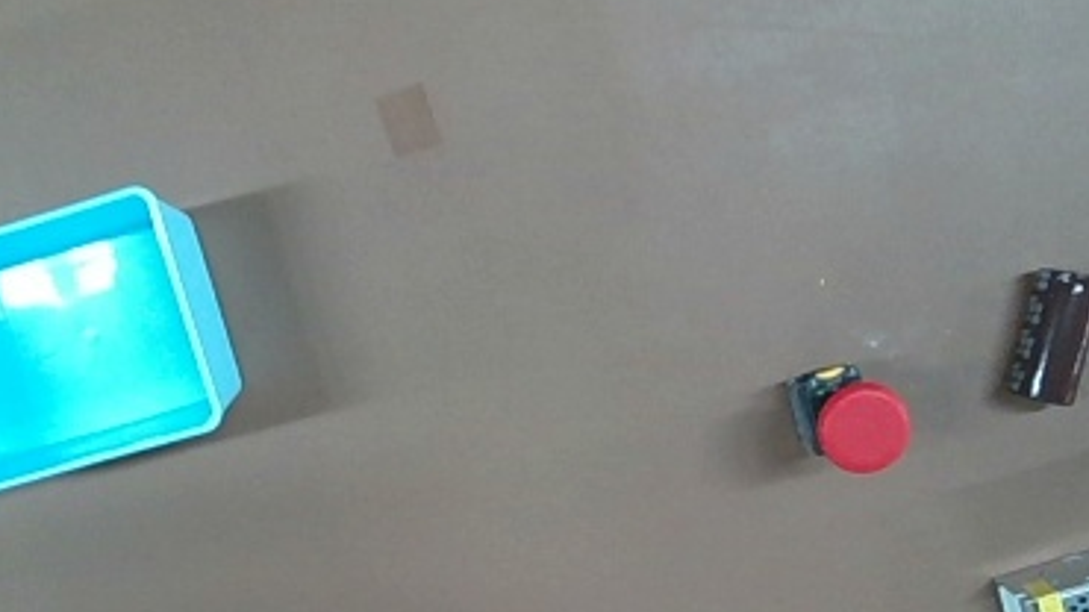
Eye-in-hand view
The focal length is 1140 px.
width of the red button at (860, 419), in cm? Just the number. 3.8
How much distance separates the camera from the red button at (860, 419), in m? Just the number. 0.479
